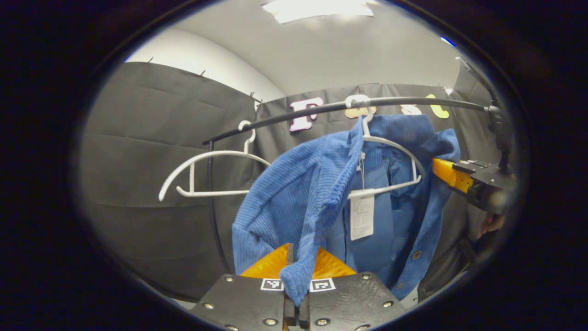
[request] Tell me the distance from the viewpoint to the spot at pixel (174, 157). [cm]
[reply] 64.5 cm.
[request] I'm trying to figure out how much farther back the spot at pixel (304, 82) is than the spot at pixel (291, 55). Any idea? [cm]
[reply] 70.6 cm.
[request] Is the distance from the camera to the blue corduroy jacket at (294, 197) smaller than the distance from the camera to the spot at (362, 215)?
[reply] Yes.
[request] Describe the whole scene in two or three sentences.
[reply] A wide, round-edged view shows a blue garment partly on a white hanger on a dark rail, with another white hanger hanging empty to its left. Grippers with orange-yellow fingers are at the bottom centre and on the right, both at the garment. Behind them are dark panels with colourful letters, a pale wall and a bright ceiling light.
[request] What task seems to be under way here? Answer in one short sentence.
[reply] A piece of clothing is apparently being put on or taken off a hanger.
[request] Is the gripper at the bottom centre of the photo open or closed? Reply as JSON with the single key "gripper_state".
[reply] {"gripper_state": "closed"}
